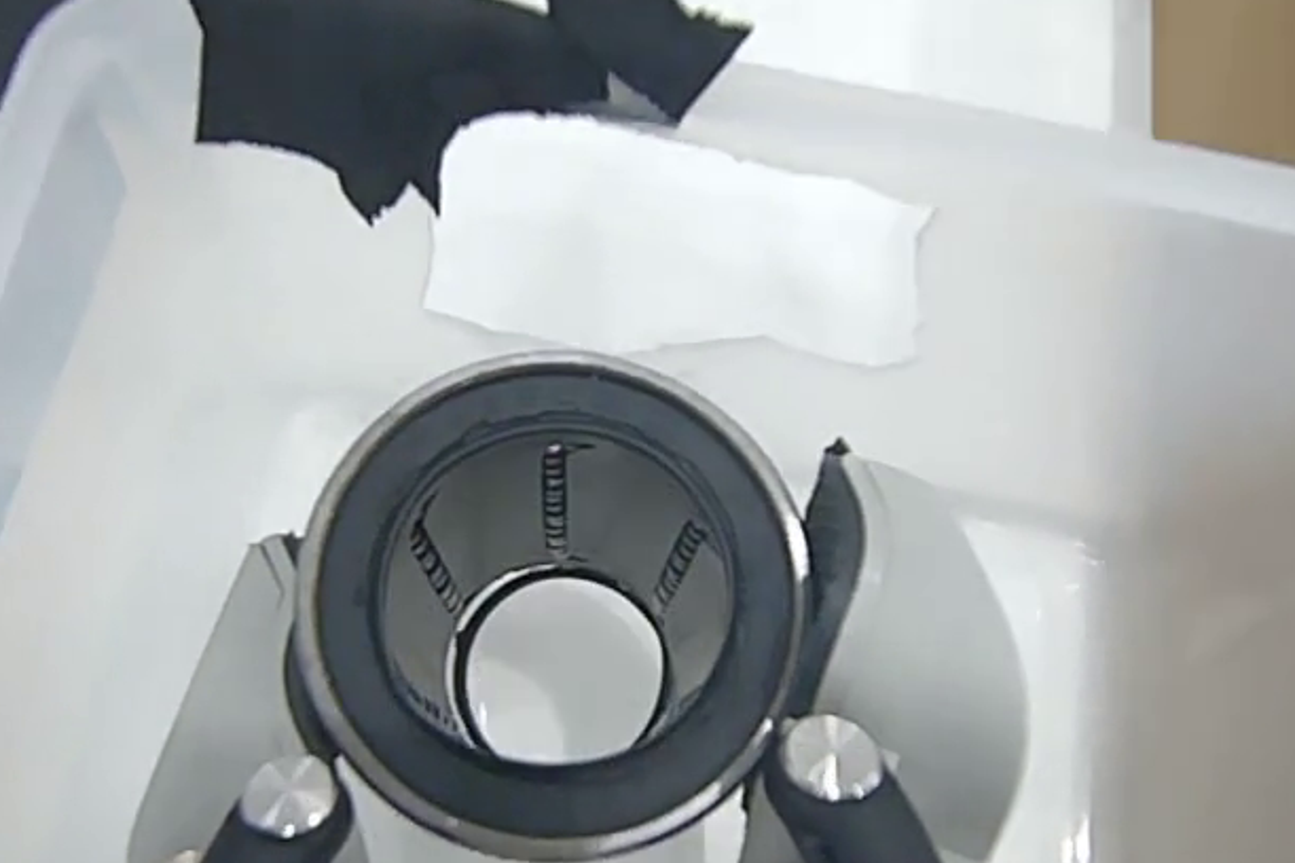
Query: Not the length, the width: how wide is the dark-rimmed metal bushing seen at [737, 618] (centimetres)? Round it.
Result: 5 cm.
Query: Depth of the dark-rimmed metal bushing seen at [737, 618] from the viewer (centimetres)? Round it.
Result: 10 cm.
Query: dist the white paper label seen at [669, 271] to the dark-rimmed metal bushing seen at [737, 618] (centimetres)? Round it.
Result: 7 cm.
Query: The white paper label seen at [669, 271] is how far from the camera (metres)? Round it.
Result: 0.16 m.
